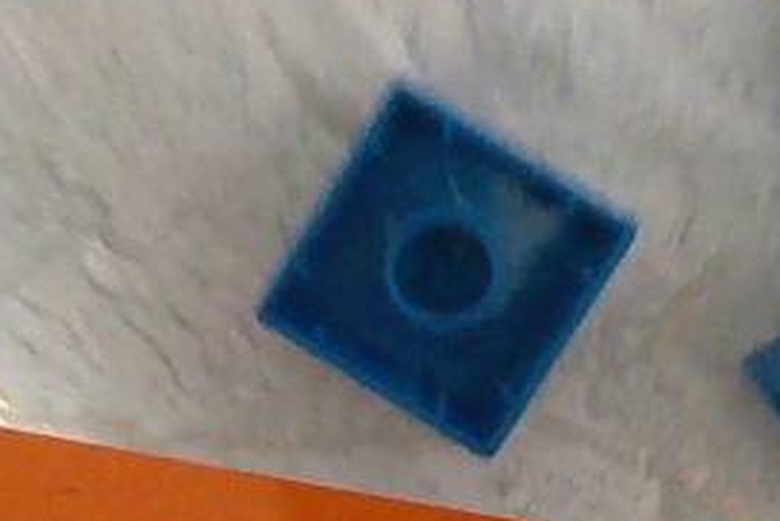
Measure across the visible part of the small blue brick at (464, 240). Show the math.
Physical size ≈ 3.1 cm
Edge pixels: (373, 391), (518, 152)
Apparent size = √((518 - 373)² + (391 - 152)²) = 280 px
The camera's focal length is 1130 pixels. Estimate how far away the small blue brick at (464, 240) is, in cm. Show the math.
Depth = focal length · physical size / apparent size = 1130 · 3.1 / 280 = 12.5 cm
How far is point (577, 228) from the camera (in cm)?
12.8
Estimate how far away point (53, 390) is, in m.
0.153
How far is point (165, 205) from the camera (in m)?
0.151
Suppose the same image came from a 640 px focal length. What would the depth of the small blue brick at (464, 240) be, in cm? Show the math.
Depth = focal length · physical size / apparent size = 640 · 3.1 / 280 = 7.1 cm
